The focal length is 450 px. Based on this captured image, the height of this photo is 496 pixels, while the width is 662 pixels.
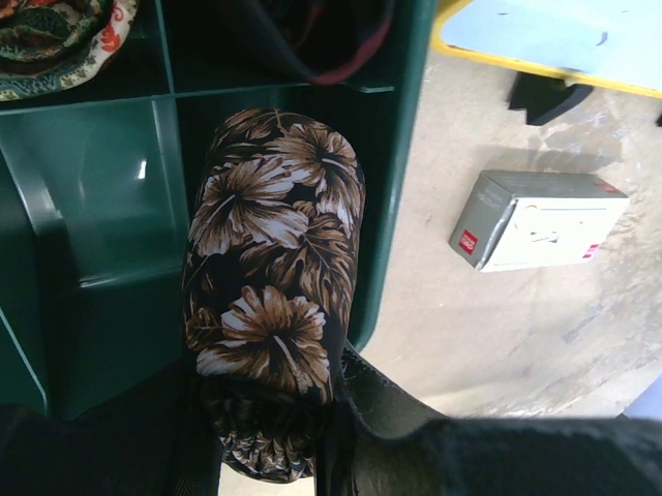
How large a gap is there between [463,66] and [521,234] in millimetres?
106

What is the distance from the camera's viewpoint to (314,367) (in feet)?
0.290

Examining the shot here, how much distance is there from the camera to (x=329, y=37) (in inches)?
4.77

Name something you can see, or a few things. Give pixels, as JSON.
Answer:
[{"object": "rolled tie", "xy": [276, 280]}]

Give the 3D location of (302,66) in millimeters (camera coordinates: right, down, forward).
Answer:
(-7, -44, 109)

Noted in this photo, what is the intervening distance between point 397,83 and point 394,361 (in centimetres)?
28.1

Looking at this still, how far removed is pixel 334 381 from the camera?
0.091 m

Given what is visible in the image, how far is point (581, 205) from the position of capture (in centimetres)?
28.3

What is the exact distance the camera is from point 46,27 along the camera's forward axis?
9.9 cm

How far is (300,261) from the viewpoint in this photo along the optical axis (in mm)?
94

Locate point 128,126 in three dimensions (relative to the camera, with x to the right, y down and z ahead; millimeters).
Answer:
(-81, -48, 171)

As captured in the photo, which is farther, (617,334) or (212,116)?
(617,334)

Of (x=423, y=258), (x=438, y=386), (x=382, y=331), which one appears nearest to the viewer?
(x=423, y=258)

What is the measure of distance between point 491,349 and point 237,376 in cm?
38.8

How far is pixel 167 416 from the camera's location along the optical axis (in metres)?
0.068

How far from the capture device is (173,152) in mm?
186

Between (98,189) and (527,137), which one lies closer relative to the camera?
(98,189)

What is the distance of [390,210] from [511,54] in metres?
0.110
